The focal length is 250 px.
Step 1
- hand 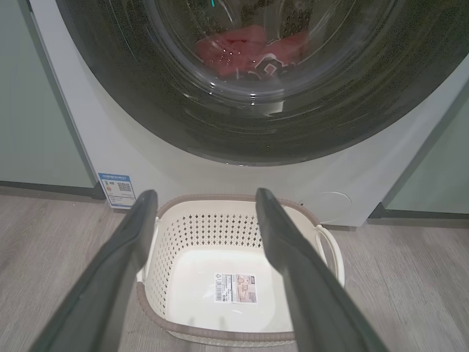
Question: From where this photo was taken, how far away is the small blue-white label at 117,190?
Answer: 55.7 centimeters, roughly.

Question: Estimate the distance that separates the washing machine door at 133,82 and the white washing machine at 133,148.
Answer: About 15.6 centimeters.

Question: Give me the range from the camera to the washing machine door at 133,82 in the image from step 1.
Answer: It's roughly 34.4 centimeters from the lens.

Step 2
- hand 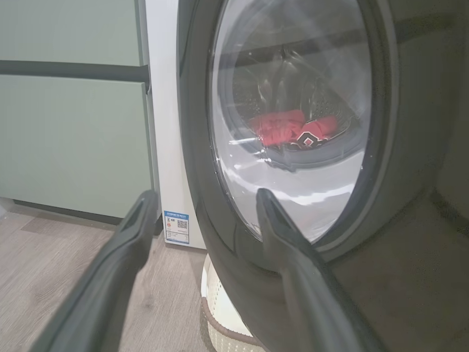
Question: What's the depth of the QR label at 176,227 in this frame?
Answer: Around 68.6 centimeters.

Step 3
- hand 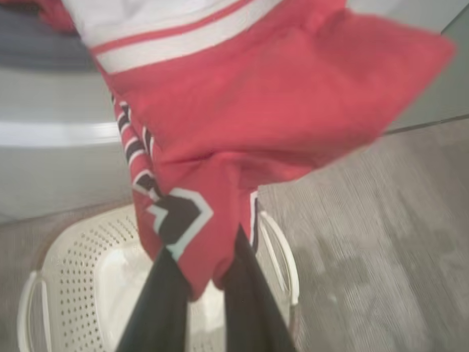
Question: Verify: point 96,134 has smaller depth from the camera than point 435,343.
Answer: Yes

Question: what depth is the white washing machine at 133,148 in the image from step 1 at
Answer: The camera is 46.9 centimeters from the white washing machine at 133,148 in the image from step 1.

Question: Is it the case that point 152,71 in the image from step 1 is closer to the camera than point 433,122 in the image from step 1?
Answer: Yes

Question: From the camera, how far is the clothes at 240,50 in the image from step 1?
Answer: 44.6 centimeters, roughly.

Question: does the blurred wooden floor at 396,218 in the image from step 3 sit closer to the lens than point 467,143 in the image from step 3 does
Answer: Yes

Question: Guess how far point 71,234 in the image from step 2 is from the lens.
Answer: Roughly 76.5 centimeters.

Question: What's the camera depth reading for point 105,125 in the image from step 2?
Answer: I'd say 56.7 centimeters.

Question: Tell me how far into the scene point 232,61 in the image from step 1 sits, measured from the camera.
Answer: Roughly 44.9 centimeters.

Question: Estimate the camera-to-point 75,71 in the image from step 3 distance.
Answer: About 18.8 centimeters.

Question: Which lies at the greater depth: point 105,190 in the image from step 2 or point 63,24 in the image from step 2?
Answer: My answer is point 105,190 in the image from step 2.

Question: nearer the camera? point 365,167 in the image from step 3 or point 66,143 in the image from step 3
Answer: Pretty sure it's point 66,143 in the image from step 3.

